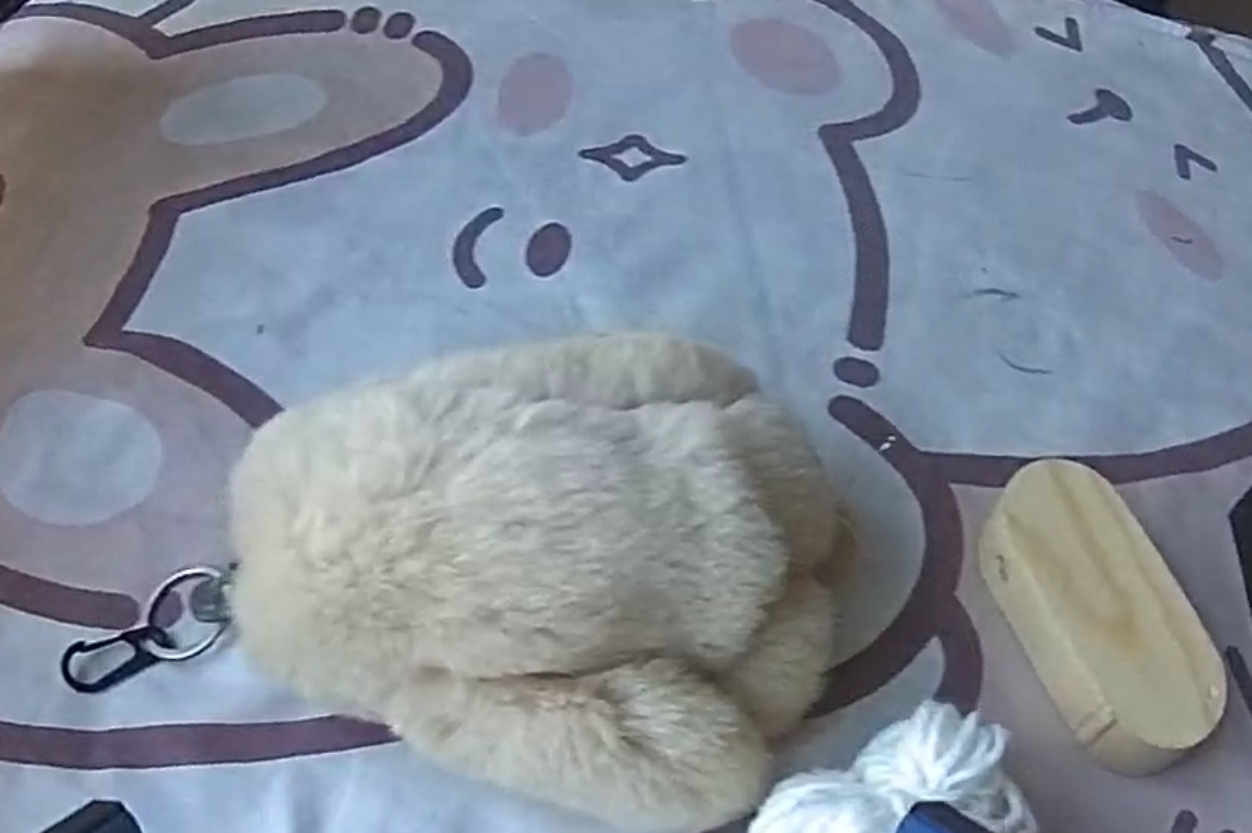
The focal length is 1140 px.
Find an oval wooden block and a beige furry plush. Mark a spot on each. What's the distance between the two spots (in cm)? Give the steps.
Oval wooden block: at (1113, 636), depth ≈ 27.5 cm
Beige furry plush: at (549, 562), depth ≈ 23.8 cm
Difference across the image ≈ 15.5 cm
Depth difference = 27.5 - 23.8 = 3.7 cm
Total distance = √(difference across the image² + depth difference²) = √(15.5² + 3.7²) = 15.9 cm
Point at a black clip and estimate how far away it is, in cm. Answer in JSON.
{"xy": [153, 644], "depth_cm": 30.3}
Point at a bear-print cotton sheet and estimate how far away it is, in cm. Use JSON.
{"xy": [987, 220], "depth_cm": 38.0}
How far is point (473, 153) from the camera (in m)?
0.395
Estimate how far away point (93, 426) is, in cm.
34.0
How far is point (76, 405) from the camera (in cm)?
34.5
